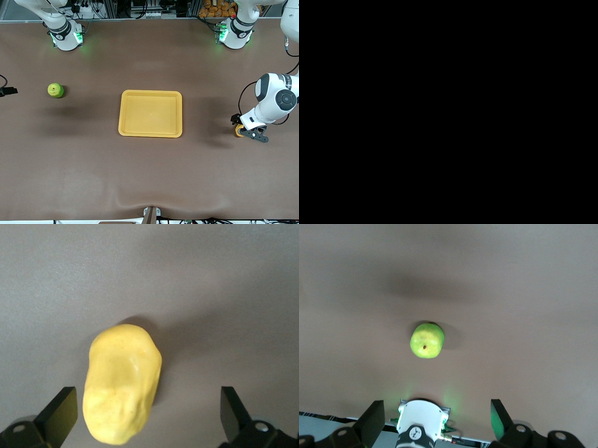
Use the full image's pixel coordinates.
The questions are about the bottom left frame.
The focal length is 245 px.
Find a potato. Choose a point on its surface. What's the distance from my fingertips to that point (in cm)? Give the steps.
Where the fingertips would meet: at (149, 402), depth ≈ 16.4 cm
Potato: at (123, 382), depth ≈ 17.5 cm
Ahead = object depth - fingertip depth = 17.5 - 16.4 = 1.1 cm
Right of the fingertips ≈ -1.9 cm
Down from the fingertips ≈ -1.0 cm
Distance = sqrt(ahead^2 + right^2 + down^2) = sqrt(1.1^2 + (-1.9)^2 + (-1.0)^2) = 2.4 cm
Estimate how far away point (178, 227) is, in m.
0.201
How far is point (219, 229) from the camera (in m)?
0.201
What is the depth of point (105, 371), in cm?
17.8
